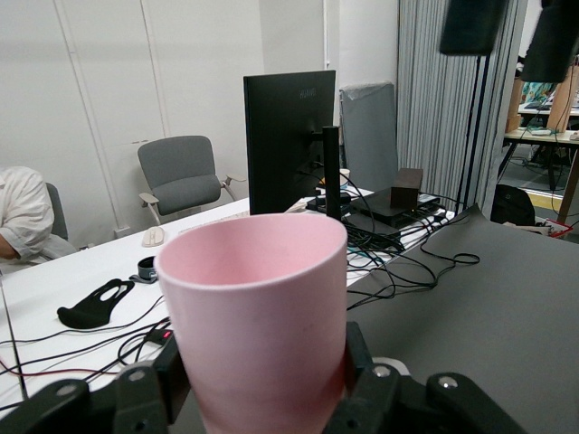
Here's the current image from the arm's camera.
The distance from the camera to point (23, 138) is 1.73 meters.
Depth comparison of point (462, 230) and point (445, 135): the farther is point (445, 135).
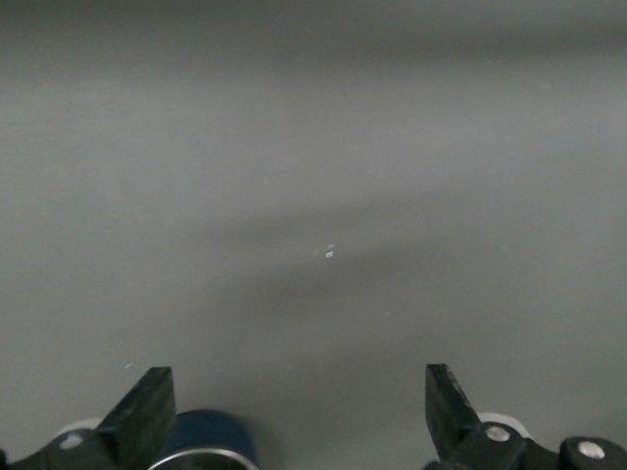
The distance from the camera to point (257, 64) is 0.51 meters.
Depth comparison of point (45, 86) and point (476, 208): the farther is point (476, 208).
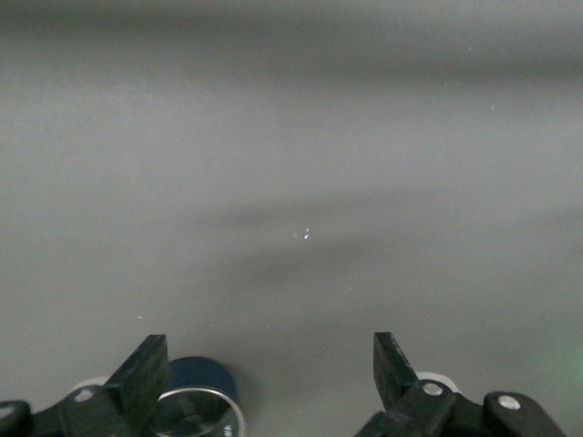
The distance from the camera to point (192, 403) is 0.51 meters.
